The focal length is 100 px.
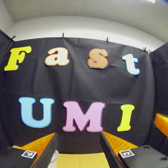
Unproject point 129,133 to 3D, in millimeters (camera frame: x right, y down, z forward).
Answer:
(481, 554, 774)

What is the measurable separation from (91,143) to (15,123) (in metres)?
0.765

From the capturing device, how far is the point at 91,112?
0.771 m

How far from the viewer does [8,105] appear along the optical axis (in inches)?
27.41

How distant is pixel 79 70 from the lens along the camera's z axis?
864 mm

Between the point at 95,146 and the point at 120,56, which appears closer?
the point at 95,146

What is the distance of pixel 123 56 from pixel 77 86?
649 millimetres

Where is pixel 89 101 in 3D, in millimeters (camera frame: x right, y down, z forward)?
(45, 165, 806)

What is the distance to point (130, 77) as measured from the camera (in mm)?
908

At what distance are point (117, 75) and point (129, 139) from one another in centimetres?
76.7

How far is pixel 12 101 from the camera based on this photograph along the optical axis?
711mm

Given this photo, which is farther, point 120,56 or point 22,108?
point 120,56

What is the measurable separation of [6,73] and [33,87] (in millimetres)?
407

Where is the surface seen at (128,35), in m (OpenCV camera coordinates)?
(0.826, -1.017, 1.408)

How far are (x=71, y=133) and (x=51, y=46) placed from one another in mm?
986

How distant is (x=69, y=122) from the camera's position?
0.733m

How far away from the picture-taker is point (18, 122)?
0.672 m

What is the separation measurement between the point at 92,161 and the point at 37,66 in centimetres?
113.0

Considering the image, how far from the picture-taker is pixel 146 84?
912 mm

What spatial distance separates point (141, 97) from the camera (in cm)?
87.0
